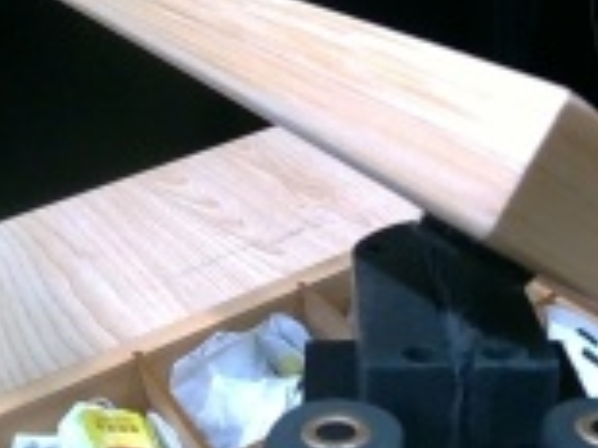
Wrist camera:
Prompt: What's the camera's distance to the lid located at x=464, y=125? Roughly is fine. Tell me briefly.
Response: The depth at the lid located at x=464, y=125 is 7 centimeters.

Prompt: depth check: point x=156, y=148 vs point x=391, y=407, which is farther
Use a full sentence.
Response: Of point x=156, y=148 and point x=391, y=407, the one with the larger depth is point x=156, y=148.

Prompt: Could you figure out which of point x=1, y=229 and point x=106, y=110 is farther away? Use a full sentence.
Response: Of the pair point x=1, y=229 and point x=106, y=110, the one farther out is point x=106, y=110.

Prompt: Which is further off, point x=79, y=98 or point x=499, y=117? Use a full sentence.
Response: Of point x=79, y=98 and point x=499, y=117, the one farther from the camera is point x=79, y=98.

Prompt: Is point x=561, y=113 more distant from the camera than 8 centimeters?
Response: No

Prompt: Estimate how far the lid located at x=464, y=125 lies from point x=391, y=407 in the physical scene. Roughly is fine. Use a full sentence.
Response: Measured in 3D, the distance from point x=391, y=407 to the lid located at x=464, y=125 is 3 centimeters.

